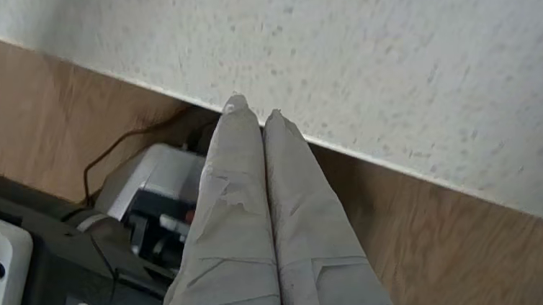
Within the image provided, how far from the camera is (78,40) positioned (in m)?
0.286

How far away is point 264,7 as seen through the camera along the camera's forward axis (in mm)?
258

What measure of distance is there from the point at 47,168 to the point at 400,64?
1100 millimetres

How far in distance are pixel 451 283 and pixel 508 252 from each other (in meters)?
0.121

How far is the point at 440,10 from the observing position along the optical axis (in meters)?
0.236

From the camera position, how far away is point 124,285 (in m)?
0.253

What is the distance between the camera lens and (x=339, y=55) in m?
0.249

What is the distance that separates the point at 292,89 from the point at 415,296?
87.9cm

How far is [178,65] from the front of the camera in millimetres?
270

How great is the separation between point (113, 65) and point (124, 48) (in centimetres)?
1.2

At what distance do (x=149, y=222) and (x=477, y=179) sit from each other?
2.346 ft

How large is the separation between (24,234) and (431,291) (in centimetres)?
90.4

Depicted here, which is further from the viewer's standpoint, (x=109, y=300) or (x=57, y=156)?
(x=57, y=156)

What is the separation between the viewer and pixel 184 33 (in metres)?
0.269

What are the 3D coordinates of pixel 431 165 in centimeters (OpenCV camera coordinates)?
(7.8, 0.6, 24.0)

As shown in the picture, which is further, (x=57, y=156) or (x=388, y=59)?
(x=57, y=156)

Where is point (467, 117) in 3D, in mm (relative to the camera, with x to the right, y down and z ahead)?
(93, -17, 236)

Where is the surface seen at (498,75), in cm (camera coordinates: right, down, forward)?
(10.5, -3.6, 23.2)

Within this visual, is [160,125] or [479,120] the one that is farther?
[160,125]

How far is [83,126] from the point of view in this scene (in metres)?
1.099

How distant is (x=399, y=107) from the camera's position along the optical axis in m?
0.243
